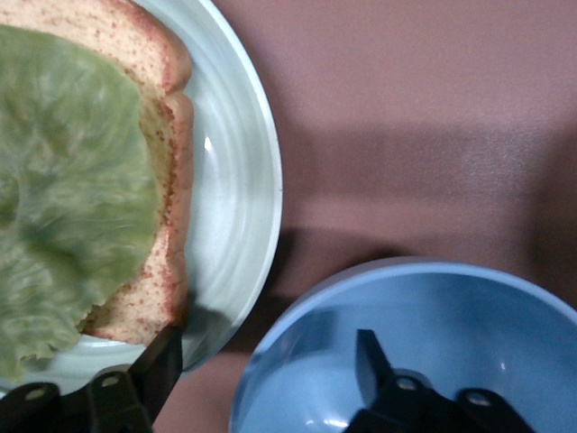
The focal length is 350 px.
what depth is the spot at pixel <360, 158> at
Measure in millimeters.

It's roughly 155mm from the lens.

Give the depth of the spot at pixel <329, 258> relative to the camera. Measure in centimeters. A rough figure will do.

Depth: 16cm.

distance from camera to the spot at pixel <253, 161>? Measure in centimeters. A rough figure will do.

Maybe 14cm.

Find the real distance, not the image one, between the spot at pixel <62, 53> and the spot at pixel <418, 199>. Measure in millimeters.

The distance is about 154mm.

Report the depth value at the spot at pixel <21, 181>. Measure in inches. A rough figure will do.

It's roughly 5in from the lens.

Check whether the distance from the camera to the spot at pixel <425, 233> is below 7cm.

nope

